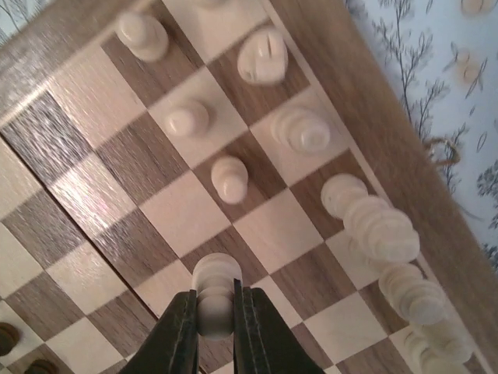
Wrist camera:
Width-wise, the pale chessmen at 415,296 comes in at 14 mm.
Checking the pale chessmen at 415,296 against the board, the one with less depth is the pale chessmen.
